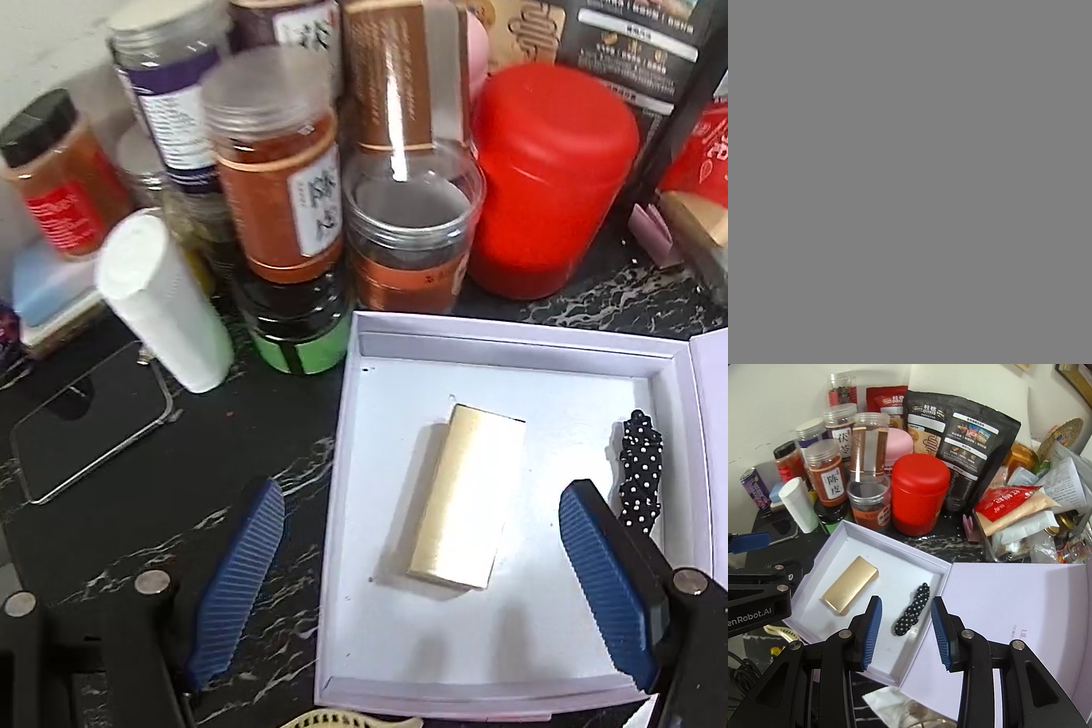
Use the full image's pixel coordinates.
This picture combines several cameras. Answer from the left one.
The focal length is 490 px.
**Question:** How wide is the flat gold case at x=466, y=509, for grasping purposes? Give it in centimetres. Round it. Use a full sentence.
**Answer:** The breadth of the flat gold case at x=466, y=509 is about 5cm.

